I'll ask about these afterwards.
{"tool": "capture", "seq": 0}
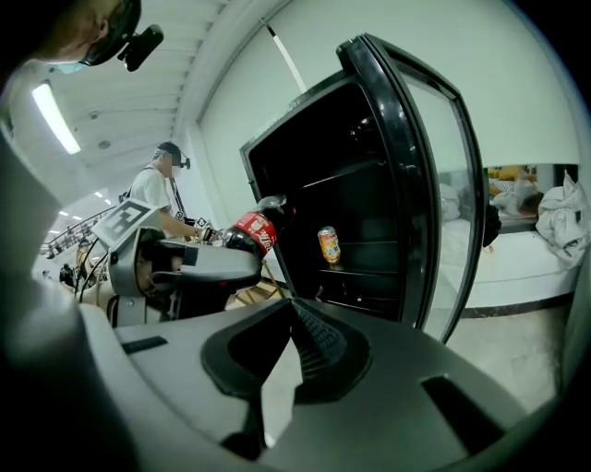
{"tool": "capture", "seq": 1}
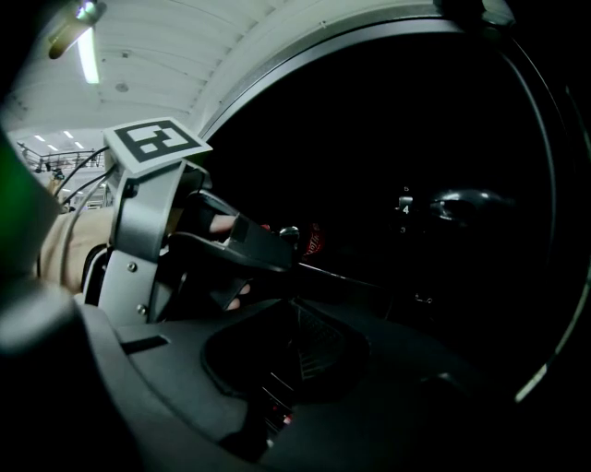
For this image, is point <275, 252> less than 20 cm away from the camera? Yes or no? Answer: Yes
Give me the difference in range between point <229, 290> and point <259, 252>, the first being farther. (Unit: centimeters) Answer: 2.1
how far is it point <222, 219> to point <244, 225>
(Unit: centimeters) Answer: 1.9
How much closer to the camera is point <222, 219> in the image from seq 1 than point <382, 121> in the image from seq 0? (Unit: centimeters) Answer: 3.6
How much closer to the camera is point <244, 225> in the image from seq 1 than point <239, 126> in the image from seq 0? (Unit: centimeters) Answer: 104.0
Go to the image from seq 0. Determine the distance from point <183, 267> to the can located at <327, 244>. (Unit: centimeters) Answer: 41.2
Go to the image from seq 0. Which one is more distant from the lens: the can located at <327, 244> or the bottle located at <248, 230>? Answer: can
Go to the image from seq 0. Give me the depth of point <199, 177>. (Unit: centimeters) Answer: 172.4
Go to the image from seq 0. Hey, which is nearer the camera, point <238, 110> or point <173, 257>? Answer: point <173, 257>
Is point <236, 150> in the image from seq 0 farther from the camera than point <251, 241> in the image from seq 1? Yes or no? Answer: Yes
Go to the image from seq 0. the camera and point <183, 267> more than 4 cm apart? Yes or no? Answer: Yes
